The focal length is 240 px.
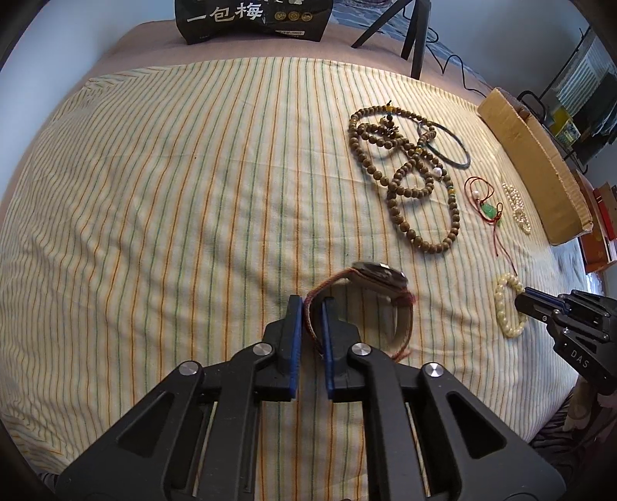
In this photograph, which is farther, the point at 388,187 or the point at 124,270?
the point at 388,187

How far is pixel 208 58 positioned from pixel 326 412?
0.36 meters

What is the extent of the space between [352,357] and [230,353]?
0.215 ft

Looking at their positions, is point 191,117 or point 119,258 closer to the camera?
point 119,258

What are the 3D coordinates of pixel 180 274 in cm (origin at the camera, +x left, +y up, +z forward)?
(7.0, -1.7, 11.5)

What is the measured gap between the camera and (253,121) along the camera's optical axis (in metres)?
0.17

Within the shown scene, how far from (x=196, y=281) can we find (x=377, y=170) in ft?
0.47

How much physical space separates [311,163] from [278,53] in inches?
8.16

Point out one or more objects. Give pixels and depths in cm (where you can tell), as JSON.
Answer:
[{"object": "bracelet", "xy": [500, 304]}, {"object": "striped cloth", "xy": [173, 200], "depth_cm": 12.9}, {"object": "wristwatch", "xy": [380, 279], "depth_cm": 11.6}]

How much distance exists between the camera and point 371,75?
0.785 feet

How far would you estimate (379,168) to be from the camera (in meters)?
0.17

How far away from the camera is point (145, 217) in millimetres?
122

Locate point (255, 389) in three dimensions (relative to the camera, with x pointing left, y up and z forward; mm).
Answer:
(17, -46, 63)

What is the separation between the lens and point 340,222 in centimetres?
14.4

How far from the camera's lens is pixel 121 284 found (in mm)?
104

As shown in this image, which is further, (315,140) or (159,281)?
(315,140)

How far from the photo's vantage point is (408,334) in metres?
0.12

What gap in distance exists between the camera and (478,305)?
0.463 feet
